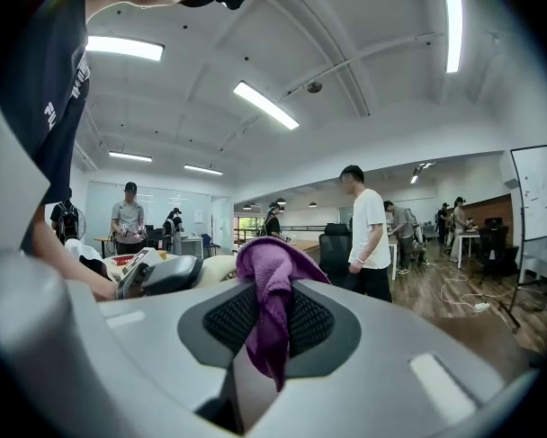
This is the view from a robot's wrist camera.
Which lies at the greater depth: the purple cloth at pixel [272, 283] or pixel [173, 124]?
Pixel [173, 124]

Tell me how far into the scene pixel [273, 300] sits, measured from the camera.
Approximately 85 millimeters

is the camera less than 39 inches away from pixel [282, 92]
No

